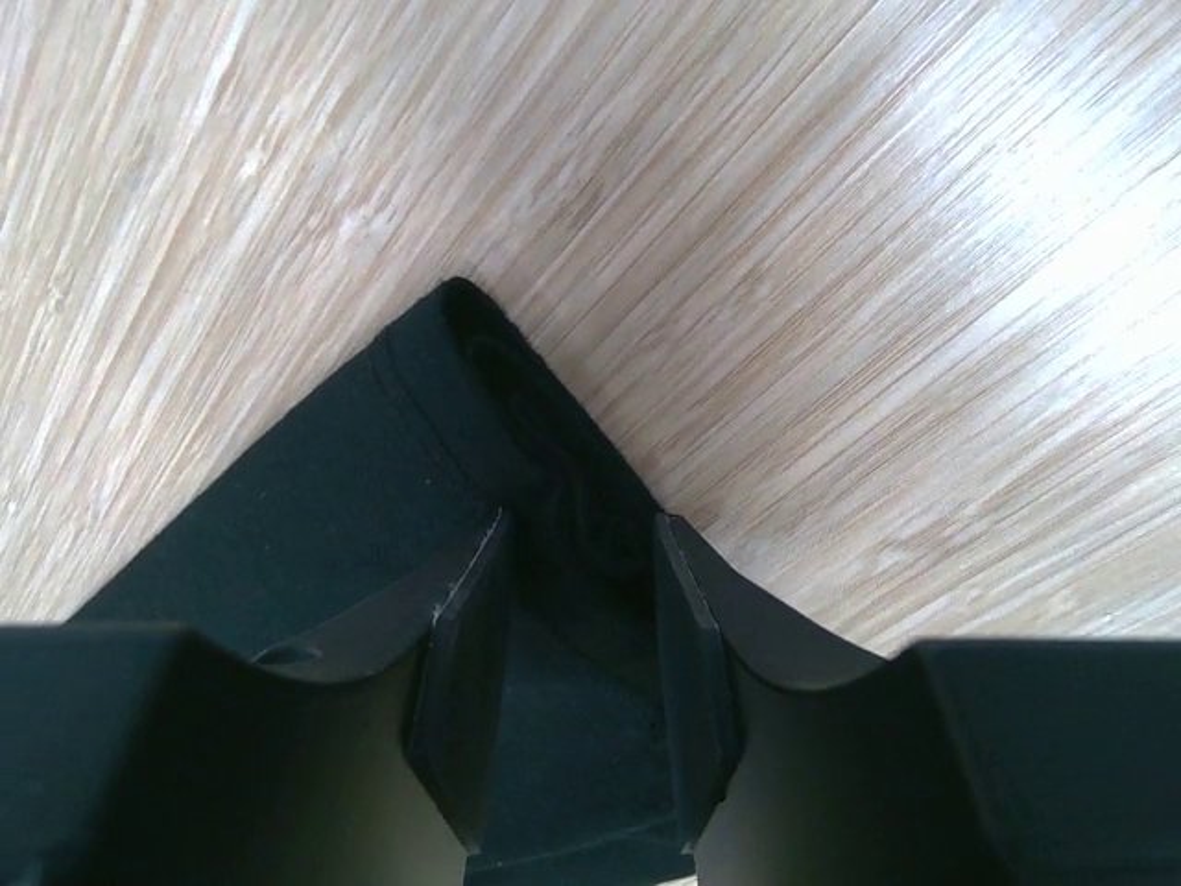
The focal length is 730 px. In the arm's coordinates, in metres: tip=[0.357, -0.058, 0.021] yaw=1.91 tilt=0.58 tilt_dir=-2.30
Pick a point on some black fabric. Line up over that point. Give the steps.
Black fabric: at (445, 425)
Spot straight below the gripper: (583, 524)
Offset right in the image ≈ -0.029 m
Offset up in the image ≈ 0.020 m
Image right, in the arm's axes = (cos(yaw), sin(yaw)) = (cos(1.91), sin(1.91)) = (-0.333, 0.943)
Image up, in the arm's axes = (-sin(yaw), cos(yaw)) = (-0.943, -0.333)
Move = offset right * image right + offset up * image up = -0.029 * (-0.333, 0.943) + 0.020 * (-0.943, -0.333) = (-0.009, -0.034) m
Goal = tip + move = (0.357, -0.058) + (-0.009, -0.034) = (0.348, -0.092) m
Length of the move = sqrt((-0.009)^2 + (-0.034)^2) = 0.035 m
Lined up to begin with (within 0.02 m)? 0.035 >= 0.02, so no
